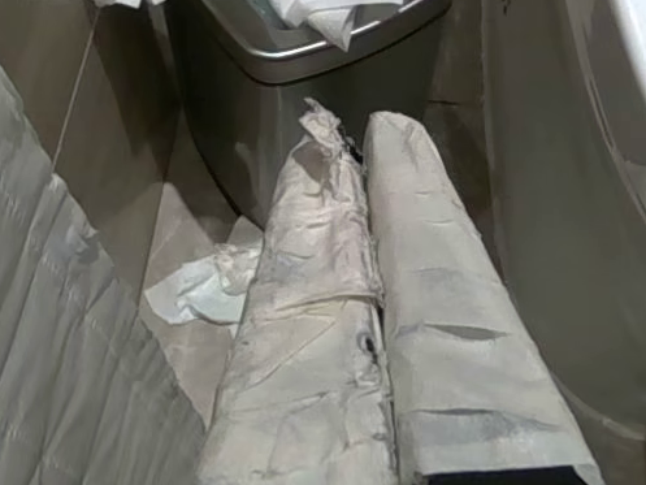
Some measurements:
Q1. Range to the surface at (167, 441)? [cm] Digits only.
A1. 48.8

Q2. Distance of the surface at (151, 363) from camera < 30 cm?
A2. Nope

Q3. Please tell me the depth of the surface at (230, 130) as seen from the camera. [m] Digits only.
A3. 0.667

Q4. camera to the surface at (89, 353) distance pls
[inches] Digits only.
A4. 12.8

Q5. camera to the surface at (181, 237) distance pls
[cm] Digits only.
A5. 82.5

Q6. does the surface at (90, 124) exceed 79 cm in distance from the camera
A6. Nope

